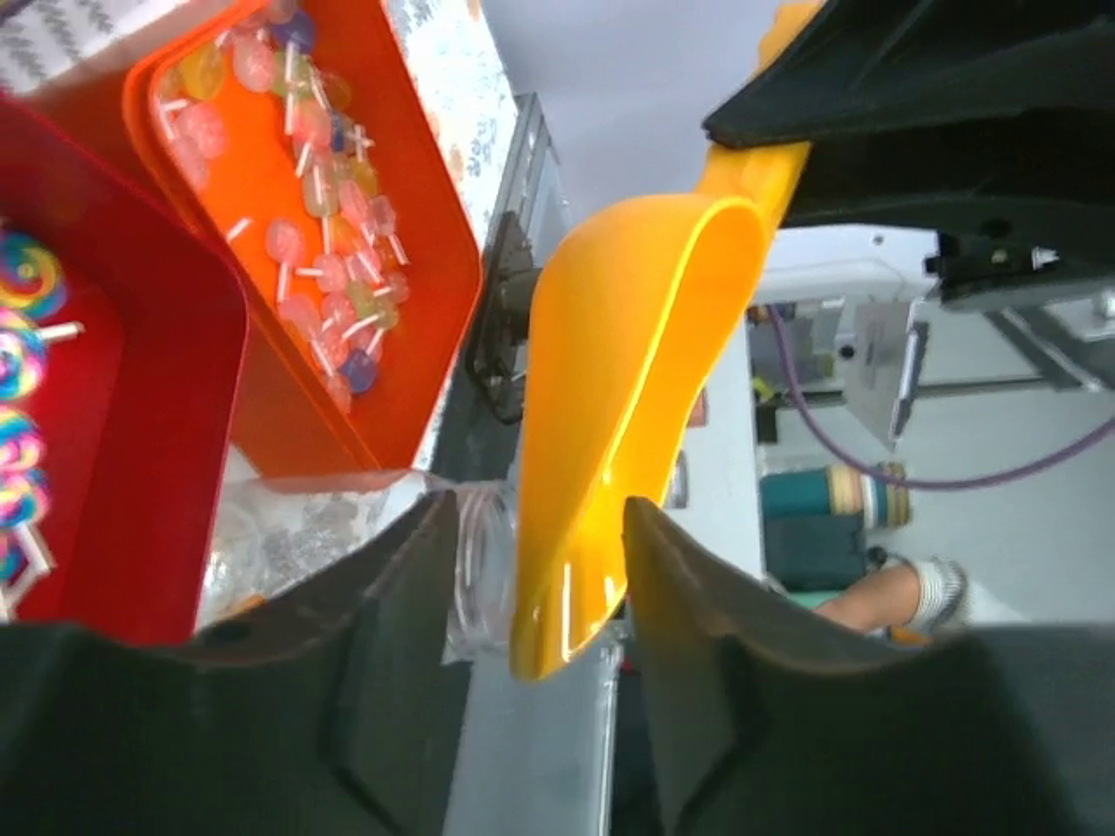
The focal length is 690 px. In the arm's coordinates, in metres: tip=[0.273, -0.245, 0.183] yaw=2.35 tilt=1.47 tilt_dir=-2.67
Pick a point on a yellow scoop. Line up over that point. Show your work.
Yellow scoop: at (645, 291)
Where the gripper would land: (49, 545)
Error right in the image ≈ -0.019 m, after correcting for the viewing angle (in raw pixels, the point is right of the landing spot)
Error up in the image ≈ 0.038 m
Image right, in the arm's axes = (cos(yaw), sin(yaw)) = (cos(2.35), sin(2.35)) = (-0.703, 0.711)
Image up, in the arm's axes = (-sin(yaw), cos(yaw)) = (-0.711, -0.703)
Move = error right * image right + error up * image up = -0.019 * (-0.703, 0.711) + 0.038 * (-0.711, -0.703) = (-0.014, -0.040) m
Goal = tip + move = (0.273, -0.245) + (-0.014, -0.040) = (0.259, -0.285) m
Length of the move = sqrt((-0.014)^2 + (-0.040)^2) = 0.042 m
Lined up before moving (within 0.02 m)? 0.042 >= 0.02, so no
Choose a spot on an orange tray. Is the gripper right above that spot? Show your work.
Orange tray: at (291, 431)
Where the gripper would land: (49, 545)
Error right in the image ≈ 0.074 m
Error up in the image ≈ 0.061 m
Image right, in the arm's axes = (cos(yaw), sin(yaw)) = (cos(2.35), sin(2.35)) = (-0.703, 0.711)
Image up, in the arm's axes = (-sin(yaw), cos(yaw)) = (-0.711, -0.703)
Move = error right * image right + error up * image up = 0.074 * (-0.703, 0.711) + 0.061 * (-0.711, -0.703) = (-0.095, 0.010) m
Goal = tip + move = (0.273, -0.245) + (-0.095, 0.010) = (0.178, -0.235) m
Length of the move = sqrt((-0.095)^2 + 0.010^2) = 0.096 m
Lined up (within 0.02 m)? 0.096 >= 0.02, so no
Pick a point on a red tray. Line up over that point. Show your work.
Red tray: at (129, 408)
Where the gripper would land: (49, 545)
Error right in the image ≈ 0.015 m
Error up in the image ≈ 0.050 m
Image right, in the arm's axes = (cos(yaw), sin(yaw)) = (cos(2.35), sin(2.35)) = (-0.703, 0.711)
Image up, in the arm's axes = (-sin(yaw), cos(yaw)) = (-0.711, -0.703)
Move = error right * image right + error up * image up = 0.015 * (-0.703, 0.711) + 0.050 * (-0.711, -0.703) = (-0.046, -0.024) m
Goal = tip + move = (0.273, -0.245) + (-0.046, -0.024) = (0.227, -0.269) m
Length of the move = sqrt((-0.046)^2 + (-0.024)^2) = 0.052 m
Lined up before moving (within 0.02 m)? 0.052 >= 0.02, so no
